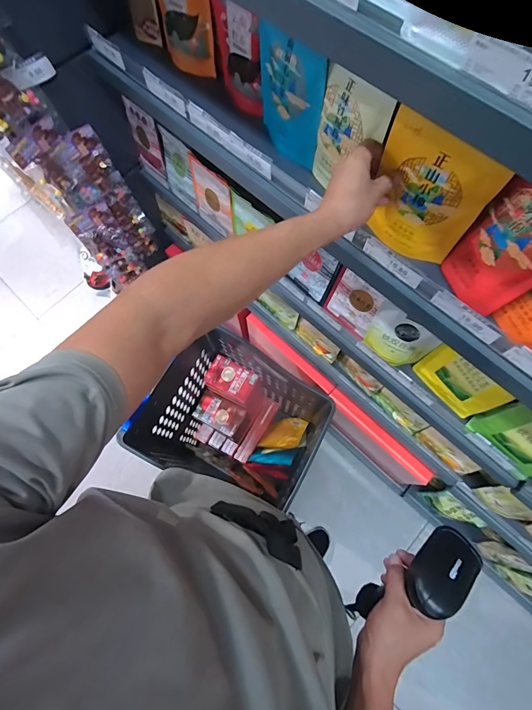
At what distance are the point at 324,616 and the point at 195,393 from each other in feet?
2.59

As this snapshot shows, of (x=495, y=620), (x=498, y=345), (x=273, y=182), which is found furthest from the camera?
(x=495, y=620)

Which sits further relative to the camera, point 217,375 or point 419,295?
point 217,375

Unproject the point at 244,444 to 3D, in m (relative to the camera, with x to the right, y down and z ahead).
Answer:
(-0.074, 0.313, 1.261)

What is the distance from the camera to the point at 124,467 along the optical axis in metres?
0.77

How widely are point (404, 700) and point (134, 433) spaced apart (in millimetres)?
1431

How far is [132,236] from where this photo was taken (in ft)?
3.74

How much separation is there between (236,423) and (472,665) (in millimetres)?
1211

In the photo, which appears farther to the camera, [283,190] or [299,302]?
[299,302]

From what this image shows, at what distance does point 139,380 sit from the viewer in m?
0.31

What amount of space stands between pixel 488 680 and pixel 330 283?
4.874ft

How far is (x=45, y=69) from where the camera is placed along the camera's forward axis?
70.4cm

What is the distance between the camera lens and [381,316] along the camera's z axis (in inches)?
27.99

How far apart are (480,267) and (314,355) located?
0.64 m

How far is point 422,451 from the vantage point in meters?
1.01

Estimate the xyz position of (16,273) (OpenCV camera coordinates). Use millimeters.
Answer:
(-1247, -407, 1804)

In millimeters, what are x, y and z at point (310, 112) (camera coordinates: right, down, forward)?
(65, -353, 525)

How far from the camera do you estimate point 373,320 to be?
2.405 ft

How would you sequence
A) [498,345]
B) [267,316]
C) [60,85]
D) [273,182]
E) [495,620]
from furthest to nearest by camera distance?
[495,620] > [267,316] > [60,85] > [273,182] > [498,345]

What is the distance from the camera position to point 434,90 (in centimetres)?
41.8

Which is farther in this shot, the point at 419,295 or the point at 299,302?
the point at 299,302

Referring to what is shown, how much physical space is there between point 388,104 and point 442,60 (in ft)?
0.43

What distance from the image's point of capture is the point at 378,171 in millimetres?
480
